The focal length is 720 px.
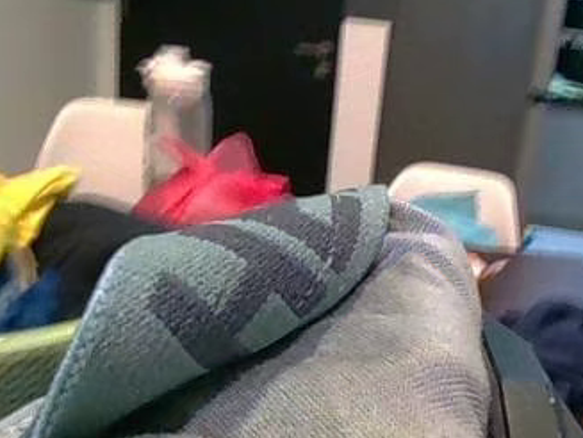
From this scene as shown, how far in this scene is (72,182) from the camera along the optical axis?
0.632 metres

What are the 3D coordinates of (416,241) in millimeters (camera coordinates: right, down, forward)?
(19, 3, 106)

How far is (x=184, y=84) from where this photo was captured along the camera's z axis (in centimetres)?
84.4

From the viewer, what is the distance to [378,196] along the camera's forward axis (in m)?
0.109

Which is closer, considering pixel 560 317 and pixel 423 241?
pixel 423 241

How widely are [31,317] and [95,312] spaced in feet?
1.550

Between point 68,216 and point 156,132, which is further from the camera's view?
point 156,132

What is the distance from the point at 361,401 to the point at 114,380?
0.025m

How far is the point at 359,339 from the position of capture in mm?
85

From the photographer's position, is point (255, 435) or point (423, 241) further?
point (423, 241)

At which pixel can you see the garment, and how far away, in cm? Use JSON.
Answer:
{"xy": [259, 433], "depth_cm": 7.2}

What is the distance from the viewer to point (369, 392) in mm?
76

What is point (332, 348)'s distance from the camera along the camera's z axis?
3.31 inches

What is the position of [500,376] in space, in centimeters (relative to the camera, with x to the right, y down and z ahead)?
(2.7, 2.0, 9.0)

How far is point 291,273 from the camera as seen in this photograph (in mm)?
84

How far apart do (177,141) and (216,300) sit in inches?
30.88

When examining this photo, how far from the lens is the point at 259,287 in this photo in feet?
0.262

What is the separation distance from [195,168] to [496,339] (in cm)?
71.7
